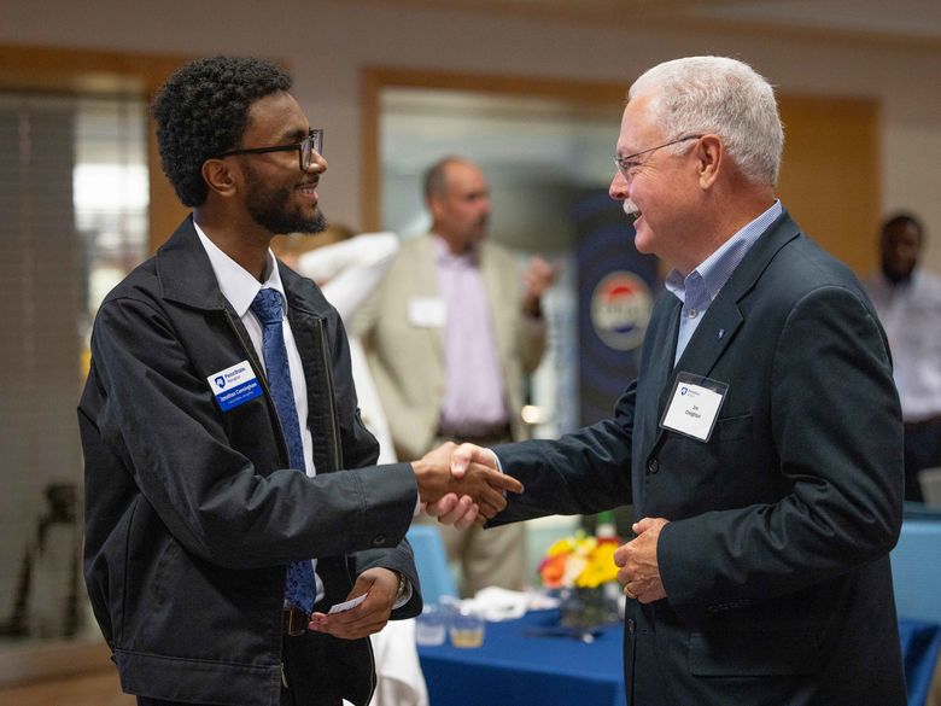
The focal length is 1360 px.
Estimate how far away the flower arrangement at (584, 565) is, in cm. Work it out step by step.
Edge pixels: (540, 569), (617, 569)
Real size ≈ 19.1 cm
Apparent size = 617 − 540 = 77 px
Distance from the camera = focal length × real size ÷ apparent size = 1360 × 19.1 ÷ 77 = 337.4 cm
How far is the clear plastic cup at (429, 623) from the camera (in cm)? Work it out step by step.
Edge pixels: (430, 605), (430, 647)
Real size ≈ 9.7 cm
Apparent size = 647 − 605 = 42 px
Distance from the camera = focal length × real size ÷ apparent size = 1360 × 9.7 ÷ 42 = 314.1 cm
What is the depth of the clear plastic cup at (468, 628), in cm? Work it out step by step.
Edge pixels: (459, 608), (459, 648)
Real size ≈ 9.3 cm
Apparent size = 648 − 608 = 40 px
Distance from the camera = focal length × real size ÷ apparent size = 1360 × 9.3 ÷ 40 = 316.2 cm
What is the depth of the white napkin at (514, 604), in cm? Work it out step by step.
Edge pixels: (459, 604), (558, 604)
Real size ≈ 25.8 cm
Apparent size = 558 − 459 = 99 px
Distance from the camera = focal length × real size ÷ apparent size = 1360 × 25.8 ÷ 99 = 354.4 cm
